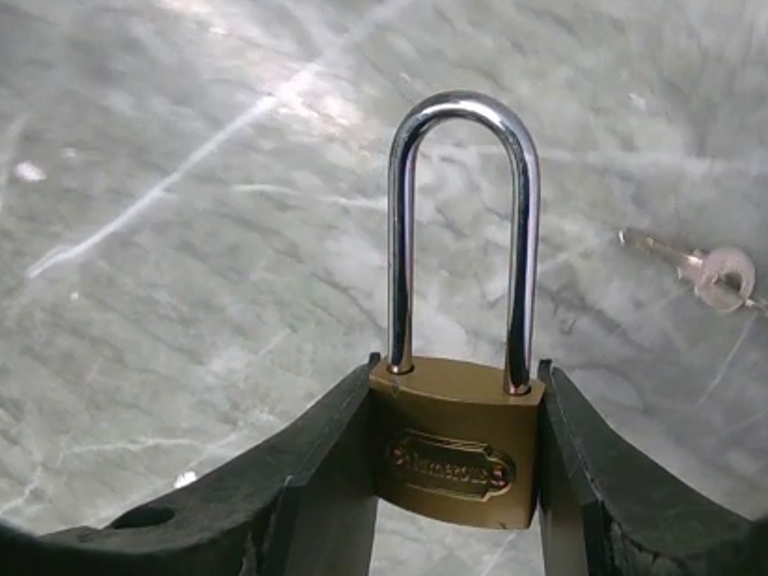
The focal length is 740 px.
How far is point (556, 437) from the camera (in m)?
0.10
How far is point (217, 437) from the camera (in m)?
0.23
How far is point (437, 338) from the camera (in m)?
0.20
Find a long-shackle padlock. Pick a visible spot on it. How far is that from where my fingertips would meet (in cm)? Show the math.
Where the fingertips would meet: at (459, 381), depth ≈ 14.9 cm
Long-shackle padlock: at (457, 424), depth ≈ 12.3 cm
Forward = object depth − fingertip depth = 12.3 − 14.9 = -2.6 cm
Right of the fingertips ≈ 0.1 cm
Down from the fingertips ≈ 0.4 cm
Straight-line distance = √(forward² + right² + down²) = √((-2.6)² + 0.1² + 0.4²) = 2.6 cm
